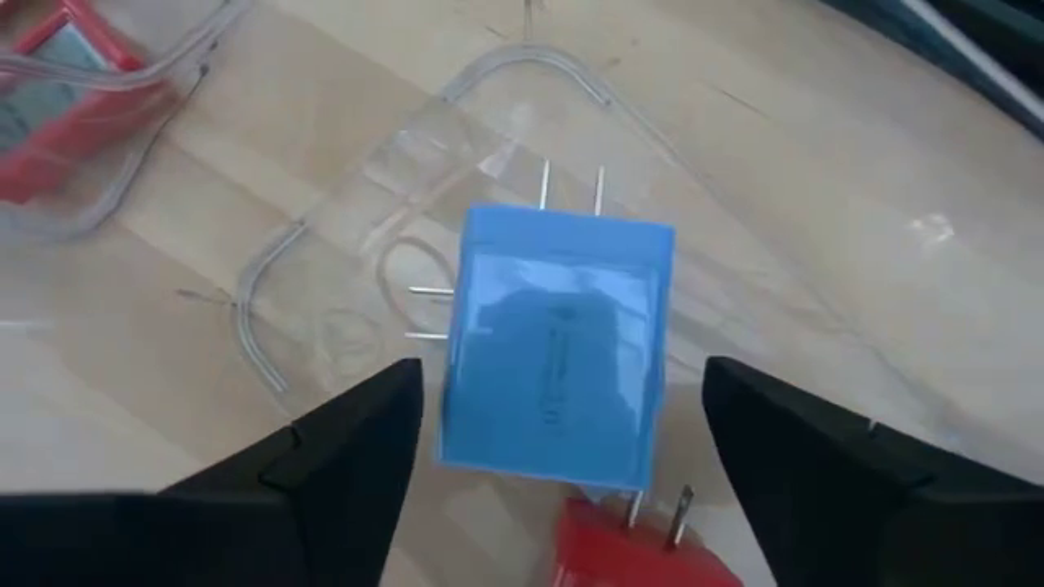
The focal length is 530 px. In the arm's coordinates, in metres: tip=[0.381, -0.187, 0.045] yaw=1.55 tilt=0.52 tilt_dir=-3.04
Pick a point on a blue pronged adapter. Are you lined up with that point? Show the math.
Blue pronged adapter: pixel (558, 362)
Spot straight below the gripper: (570, 379)
Gap right in the picture ≈ -0.002 m
Gap up in the picture ≈ 0.003 m
Picture right, in the arm's axes = (cos(yaw), sin(yaw)) = (cos(1.55), sin(1.55)) = (0.021, 1.000)
Picture up, in the arm's axes = (-sin(yaw), cos(yaw)) = (-1.000, 0.021)
Move = gap right × picture right + gap up × picture up = -0.002 × (0.021, 1.000) + 0.003 × (-1.000, 0.021) = (-0.003, -0.002) m
New position = tip + move = (0.381, -0.187) + (-0.003, -0.002) = (0.378, -0.189) m
Length of the move = √((-0.003)² + (-0.002)²) = 0.004 m
Lined up (within 0.02 m)? 0.004 < 0.02, so yes
